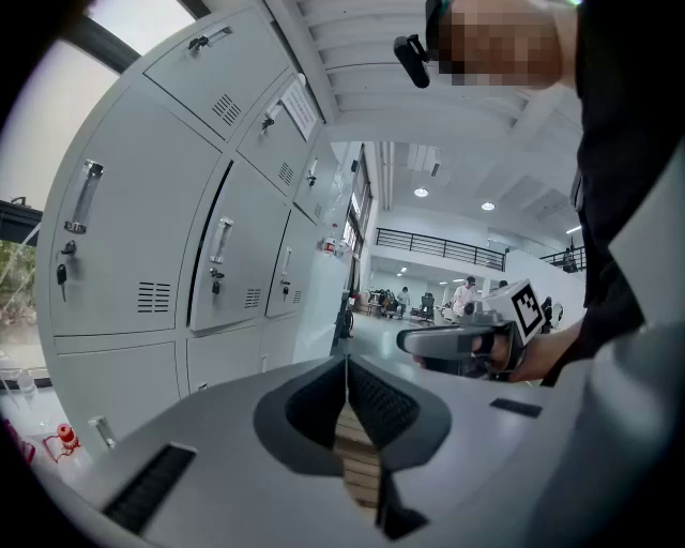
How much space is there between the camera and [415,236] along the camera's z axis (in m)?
5.55

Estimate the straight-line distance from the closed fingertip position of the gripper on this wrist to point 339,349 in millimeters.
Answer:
2227

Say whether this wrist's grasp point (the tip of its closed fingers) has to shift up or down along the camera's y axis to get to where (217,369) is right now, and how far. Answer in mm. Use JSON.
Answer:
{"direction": "down", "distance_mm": 237}

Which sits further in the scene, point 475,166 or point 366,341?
point 475,166

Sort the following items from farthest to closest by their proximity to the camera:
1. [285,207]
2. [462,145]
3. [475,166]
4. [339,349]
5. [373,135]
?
1. [475,166]
2. [339,349]
3. [373,135]
4. [462,145]
5. [285,207]

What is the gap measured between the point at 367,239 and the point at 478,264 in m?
4.24

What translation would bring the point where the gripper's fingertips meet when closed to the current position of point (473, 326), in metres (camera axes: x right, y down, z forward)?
(0.148, 0.011, 0.049)

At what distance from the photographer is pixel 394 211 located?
229.81 inches

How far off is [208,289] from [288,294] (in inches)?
15.24

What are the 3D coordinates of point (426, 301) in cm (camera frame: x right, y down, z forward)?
(257.9, 87.6, 471.4)

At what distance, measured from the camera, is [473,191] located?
4.07 m

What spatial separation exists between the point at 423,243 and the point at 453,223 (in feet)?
5.01

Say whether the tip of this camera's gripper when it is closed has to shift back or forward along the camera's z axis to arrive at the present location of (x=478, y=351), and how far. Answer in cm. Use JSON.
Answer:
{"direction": "forward", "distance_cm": 2.9}

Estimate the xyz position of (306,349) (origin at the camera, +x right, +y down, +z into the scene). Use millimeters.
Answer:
(-207, 421, 833)

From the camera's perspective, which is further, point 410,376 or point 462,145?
point 462,145

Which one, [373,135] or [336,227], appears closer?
[336,227]

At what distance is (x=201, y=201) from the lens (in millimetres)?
276

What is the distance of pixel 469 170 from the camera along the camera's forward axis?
348.9cm

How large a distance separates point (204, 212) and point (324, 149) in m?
0.70

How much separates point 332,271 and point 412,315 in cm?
455.5

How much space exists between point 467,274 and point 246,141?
657.4cm

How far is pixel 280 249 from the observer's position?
1.921ft

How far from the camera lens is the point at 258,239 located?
46.3cm

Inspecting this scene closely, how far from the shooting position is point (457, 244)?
5225 millimetres

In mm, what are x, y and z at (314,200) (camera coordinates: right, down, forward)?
(-147, -357, 744)

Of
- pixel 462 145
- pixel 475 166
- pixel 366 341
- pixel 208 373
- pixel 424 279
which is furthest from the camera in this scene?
pixel 424 279

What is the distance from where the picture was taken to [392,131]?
129.4cm
